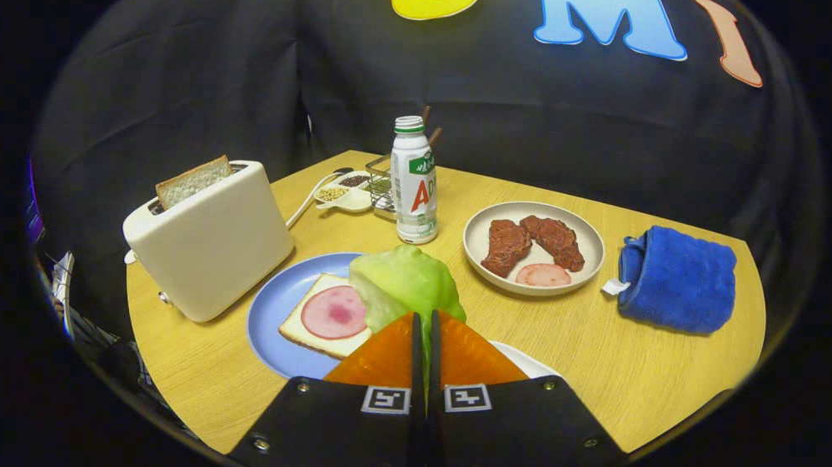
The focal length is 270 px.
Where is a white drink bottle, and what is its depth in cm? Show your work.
Position in the image: (411, 154)
Edges: (392, 181), (435, 178)
Apparent span = √((435 − 392)² + (181 − 178)²) = 43 px
Physical span ≈ 5.7 cm
Depth = focal length × physical span ÷ apparent span = 270 × 5.7 ÷ 43 = 35.8 cm
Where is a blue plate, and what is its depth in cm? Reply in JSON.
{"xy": [292, 360], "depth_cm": 19.4}
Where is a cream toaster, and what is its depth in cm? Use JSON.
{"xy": [206, 244], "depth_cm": 22.5}
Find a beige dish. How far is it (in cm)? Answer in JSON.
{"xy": [514, 211], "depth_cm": 43.5}
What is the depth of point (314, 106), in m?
0.849
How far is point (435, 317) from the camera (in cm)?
12.4
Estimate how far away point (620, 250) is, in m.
0.329
